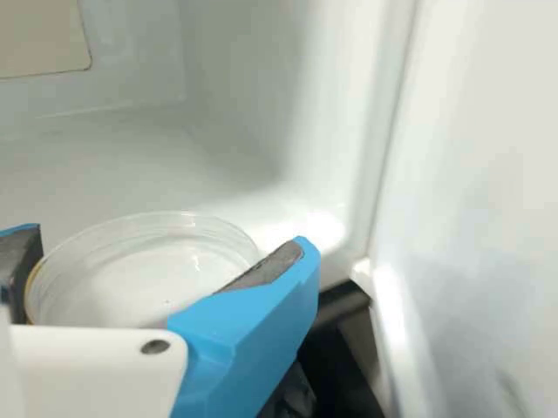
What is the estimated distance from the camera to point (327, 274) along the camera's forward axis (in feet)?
0.786

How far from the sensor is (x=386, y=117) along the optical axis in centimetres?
19.4

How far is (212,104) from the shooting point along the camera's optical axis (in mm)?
355

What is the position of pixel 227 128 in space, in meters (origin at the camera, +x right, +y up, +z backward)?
(-0.044, 0.069, -0.340)

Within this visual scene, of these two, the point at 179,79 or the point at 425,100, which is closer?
the point at 425,100

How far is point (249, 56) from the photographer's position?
276 mm

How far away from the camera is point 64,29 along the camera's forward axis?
12.78 inches

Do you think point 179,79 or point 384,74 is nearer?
point 384,74

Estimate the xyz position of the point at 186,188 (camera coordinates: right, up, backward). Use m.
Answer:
(-0.067, 0.014, -0.284)

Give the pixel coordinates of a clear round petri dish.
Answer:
[144,261]

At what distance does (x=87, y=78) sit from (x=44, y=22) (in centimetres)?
5.3

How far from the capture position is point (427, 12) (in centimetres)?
16.3

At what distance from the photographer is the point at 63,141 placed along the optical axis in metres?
0.338

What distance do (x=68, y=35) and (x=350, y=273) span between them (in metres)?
0.298

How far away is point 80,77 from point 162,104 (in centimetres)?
7.5

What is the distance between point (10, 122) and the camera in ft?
1.125
